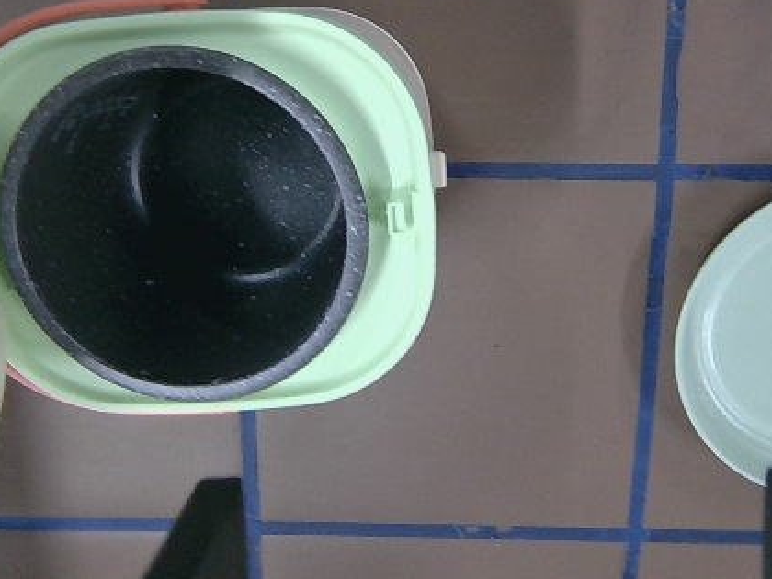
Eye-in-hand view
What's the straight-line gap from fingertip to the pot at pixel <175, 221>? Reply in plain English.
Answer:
30.6 centimetres, roughly.
